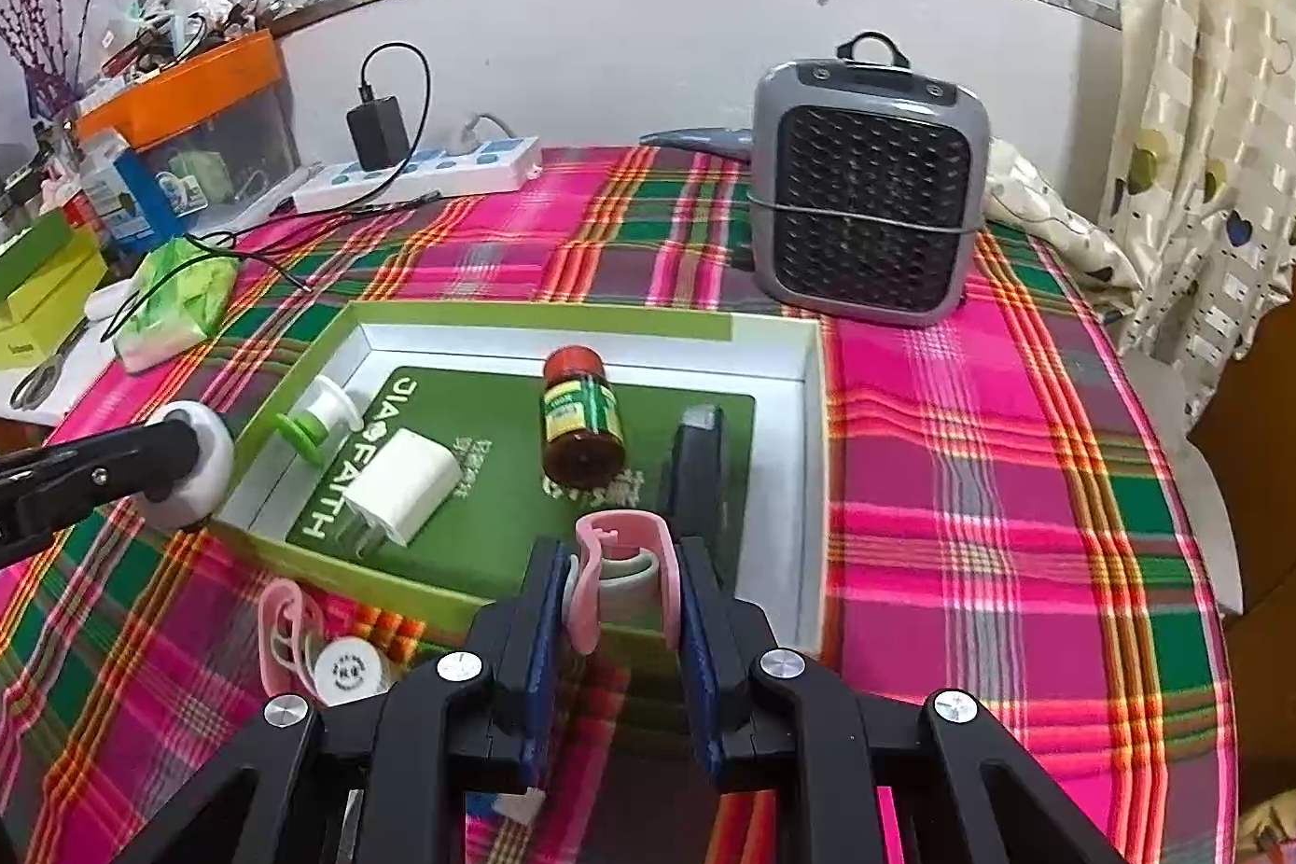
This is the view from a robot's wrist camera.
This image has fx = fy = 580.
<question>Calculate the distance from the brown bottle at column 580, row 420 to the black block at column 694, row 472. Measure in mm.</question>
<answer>about 45 mm</answer>
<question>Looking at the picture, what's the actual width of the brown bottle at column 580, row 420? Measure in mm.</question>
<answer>about 29 mm</answer>
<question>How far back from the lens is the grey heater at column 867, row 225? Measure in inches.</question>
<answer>about 9.4 in</answer>
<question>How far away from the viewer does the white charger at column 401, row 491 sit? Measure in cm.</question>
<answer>about 20.6 cm</answer>
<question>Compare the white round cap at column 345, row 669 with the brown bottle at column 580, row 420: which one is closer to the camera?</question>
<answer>the white round cap</answer>
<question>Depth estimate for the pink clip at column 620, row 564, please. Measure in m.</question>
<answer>about 0.115 m</answer>
